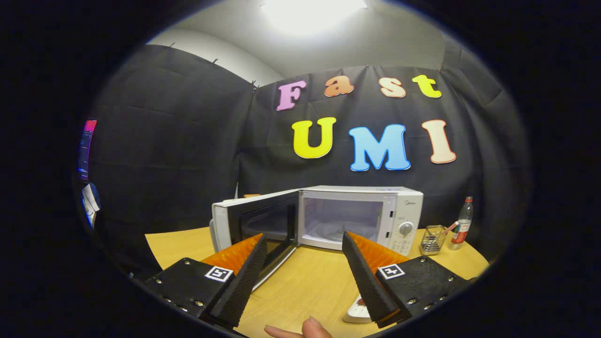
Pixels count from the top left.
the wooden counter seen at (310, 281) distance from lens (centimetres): 29.6
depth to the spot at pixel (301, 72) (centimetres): 214.3
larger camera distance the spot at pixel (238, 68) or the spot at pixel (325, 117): spot at pixel (238, 68)
